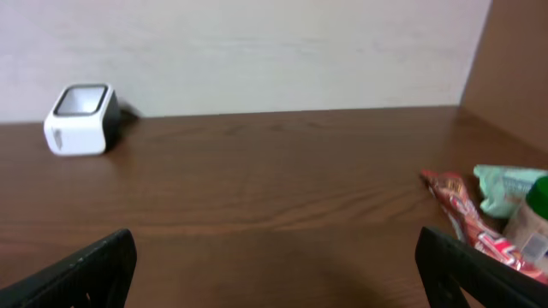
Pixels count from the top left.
Would the hand remain short of the green packet following a 10 centimetres forward move along its axis?
Answer: yes
Is the green packet left or right of the robot hand?
Answer: right
Quick check: fingertips to the red snack bar, along the approach axis, how far in cm?
Answer: 16.7
Measure the gap from the fingertips to the green lid. (Unit: cm)
Answer: 31.0
